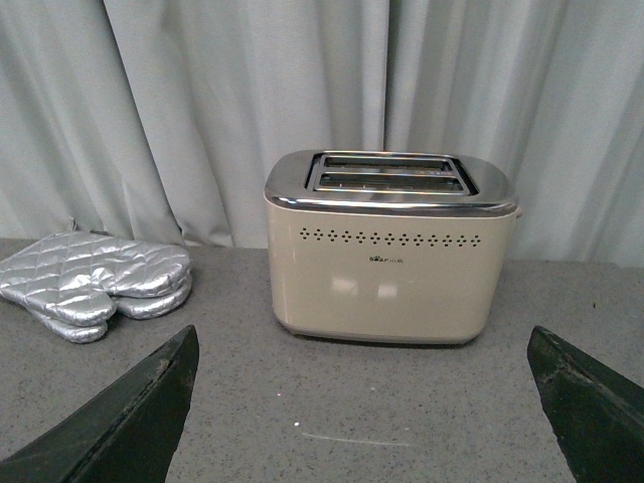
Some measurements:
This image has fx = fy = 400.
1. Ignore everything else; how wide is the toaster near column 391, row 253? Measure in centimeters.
Around 23.4 centimeters, I'd say.
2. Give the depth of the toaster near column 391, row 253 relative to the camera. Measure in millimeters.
I'd estimate 387 millimeters.
